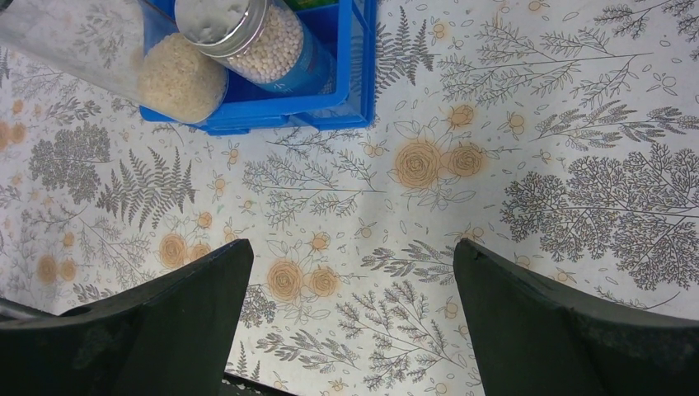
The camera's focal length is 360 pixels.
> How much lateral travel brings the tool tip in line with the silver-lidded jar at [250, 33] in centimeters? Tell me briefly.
6.0 centimeters left, roughly.
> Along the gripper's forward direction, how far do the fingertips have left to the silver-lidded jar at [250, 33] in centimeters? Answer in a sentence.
The silver-lidded jar at [250, 33] is 12.9 centimeters ahead.
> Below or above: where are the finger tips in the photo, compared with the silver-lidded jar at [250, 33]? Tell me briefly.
In the photo, the finger tips are below the silver-lidded jar at [250, 33].
